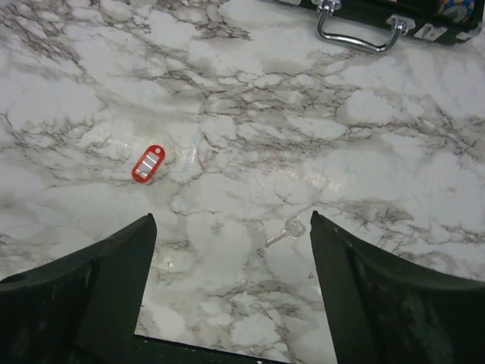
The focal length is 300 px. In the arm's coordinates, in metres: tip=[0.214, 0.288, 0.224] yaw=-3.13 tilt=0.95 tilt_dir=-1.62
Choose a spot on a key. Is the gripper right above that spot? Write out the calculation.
Key: pixel (284, 232)
Spot straight below the gripper: (225, 214)
Gap right in the picture: about 0.072 m
Gap up in the picture: about -0.023 m
Picture right, in the arm's axes = (cos(yaw), sin(yaw)) = (cos(-3.13), sin(-3.13)) = (-1.000, -0.012)
Picture up, in the arm's axes = (-sin(yaw), cos(yaw)) = (0.012, -1.000)
Move = gap right * picture right + gap up * picture up = 0.072 * (-1.000, -0.012) + (-0.023) * (0.012, -1.000) = (-0.072, 0.022) m
New position = tip + move = (0.214, 0.288) + (-0.072, 0.022) = (0.142, 0.310) m
Distance to move = sqrt((-0.072)^2 + 0.022^2) = 0.075 m
Lined up (within 0.02 m)? 0.075 >= 0.02, so no
